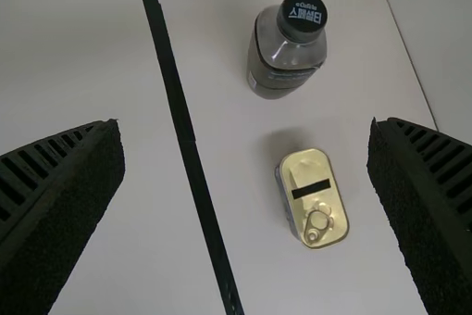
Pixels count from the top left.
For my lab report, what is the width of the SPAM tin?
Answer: Best guess: 5.8 cm.
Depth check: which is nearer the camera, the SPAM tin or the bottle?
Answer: It's the bottle.
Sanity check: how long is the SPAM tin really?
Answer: That's around 9.9 cm.
